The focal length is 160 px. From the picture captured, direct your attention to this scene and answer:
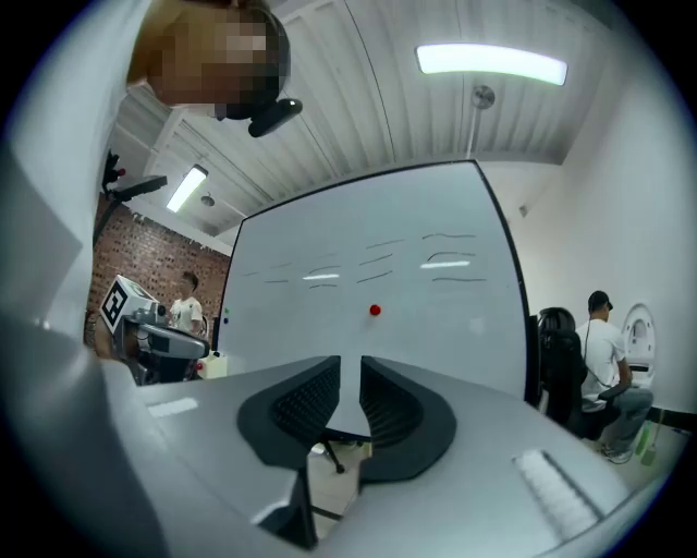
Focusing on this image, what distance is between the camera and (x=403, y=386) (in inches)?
2.65

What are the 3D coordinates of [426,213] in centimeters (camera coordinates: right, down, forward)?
(24.8, -20.0, 49.0)

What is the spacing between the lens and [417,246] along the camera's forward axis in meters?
0.467

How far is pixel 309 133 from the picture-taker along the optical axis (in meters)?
1.280

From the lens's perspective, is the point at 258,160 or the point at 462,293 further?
the point at 258,160

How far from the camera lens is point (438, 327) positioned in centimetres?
37.8

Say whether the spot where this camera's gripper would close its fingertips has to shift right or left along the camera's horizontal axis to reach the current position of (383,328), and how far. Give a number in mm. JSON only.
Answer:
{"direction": "right", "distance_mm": 99}

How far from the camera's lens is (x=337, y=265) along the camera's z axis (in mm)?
550

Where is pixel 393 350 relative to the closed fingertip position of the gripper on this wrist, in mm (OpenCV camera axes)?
(121, 147, 295)

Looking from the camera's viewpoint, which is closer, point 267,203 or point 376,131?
point 376,131

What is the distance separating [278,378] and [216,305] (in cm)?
423.3

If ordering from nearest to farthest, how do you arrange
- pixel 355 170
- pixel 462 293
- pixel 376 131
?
pixel 462 293 → pixel 376 131 → pixel 355 170

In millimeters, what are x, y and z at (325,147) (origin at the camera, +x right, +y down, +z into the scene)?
(-259, -1296, 1428)

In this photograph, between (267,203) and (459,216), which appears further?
(267,203)

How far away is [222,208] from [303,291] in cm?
279.7

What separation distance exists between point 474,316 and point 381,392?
40.3cm

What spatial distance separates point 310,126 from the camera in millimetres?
1203

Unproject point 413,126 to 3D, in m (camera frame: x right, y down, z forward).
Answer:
(0.592, -1.388, 1.179)

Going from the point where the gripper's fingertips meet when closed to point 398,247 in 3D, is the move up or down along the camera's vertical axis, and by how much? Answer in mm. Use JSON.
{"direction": "up", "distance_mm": 134}

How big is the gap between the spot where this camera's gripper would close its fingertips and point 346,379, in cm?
39.5

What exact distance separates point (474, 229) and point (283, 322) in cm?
70.0

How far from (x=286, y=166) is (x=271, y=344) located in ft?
6.284

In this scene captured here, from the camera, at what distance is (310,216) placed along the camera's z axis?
2.217ft

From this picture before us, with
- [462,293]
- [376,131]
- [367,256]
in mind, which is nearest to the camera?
[462,293]

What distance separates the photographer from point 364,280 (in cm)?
49.7

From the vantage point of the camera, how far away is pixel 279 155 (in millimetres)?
1482

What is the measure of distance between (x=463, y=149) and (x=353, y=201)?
176.6 centimetres
